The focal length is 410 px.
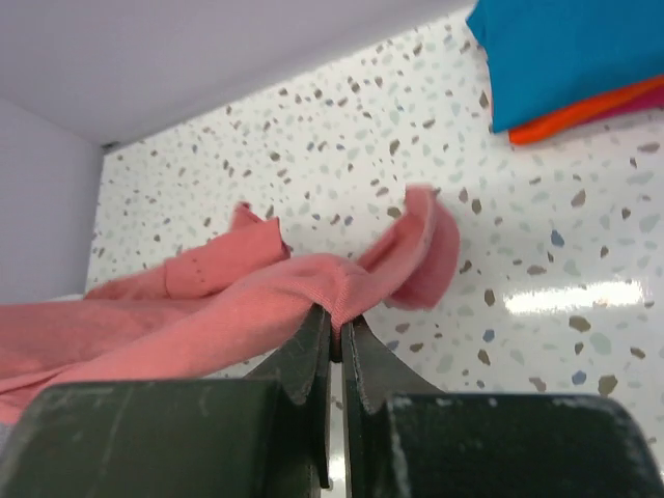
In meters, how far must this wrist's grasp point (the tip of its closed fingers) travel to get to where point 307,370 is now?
0.07

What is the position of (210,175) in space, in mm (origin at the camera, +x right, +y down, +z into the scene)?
(-246, -150, 768)

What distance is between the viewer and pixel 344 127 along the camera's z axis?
65.2 centimetres

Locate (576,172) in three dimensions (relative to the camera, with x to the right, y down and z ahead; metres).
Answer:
(0.281, -0.099, 0.482)

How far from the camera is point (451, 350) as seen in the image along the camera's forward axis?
0.50 meters

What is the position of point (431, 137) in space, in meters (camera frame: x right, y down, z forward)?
(0.129, -0.168, 0.580)

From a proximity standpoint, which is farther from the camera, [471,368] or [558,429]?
[471,368]

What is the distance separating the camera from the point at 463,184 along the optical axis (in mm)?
542

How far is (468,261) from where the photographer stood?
1.688 ft

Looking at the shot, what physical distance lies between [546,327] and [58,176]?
992mm

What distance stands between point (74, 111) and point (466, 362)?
0.91m

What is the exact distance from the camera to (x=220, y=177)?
754 millimetres

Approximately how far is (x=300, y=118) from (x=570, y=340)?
1.723 ft

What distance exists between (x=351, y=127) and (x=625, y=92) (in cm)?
36.2

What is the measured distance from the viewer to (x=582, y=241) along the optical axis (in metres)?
0.46

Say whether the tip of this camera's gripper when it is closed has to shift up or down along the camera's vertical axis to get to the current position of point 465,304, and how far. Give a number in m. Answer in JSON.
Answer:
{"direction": "down", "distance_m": 0.043}

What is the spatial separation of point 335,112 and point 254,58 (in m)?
0.20

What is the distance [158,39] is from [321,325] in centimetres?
74.6

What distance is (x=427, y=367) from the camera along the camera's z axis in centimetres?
50.6

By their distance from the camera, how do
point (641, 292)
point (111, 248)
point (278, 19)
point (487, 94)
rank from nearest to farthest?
1. point (641, 292)
2. point (487, 94)
3. point (278, 19)
4. point (111, 248)

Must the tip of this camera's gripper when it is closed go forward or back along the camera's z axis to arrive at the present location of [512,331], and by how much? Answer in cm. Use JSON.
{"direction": "forward", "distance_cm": 32.4}

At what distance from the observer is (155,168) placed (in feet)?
2.79

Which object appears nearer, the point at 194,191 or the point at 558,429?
the point at 558,429

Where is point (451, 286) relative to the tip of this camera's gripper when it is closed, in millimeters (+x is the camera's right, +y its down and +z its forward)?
(142, 22, 367)

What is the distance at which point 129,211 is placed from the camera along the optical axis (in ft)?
2.81

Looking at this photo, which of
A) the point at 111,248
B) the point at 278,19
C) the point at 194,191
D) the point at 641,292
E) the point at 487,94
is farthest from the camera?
the point at 111,248
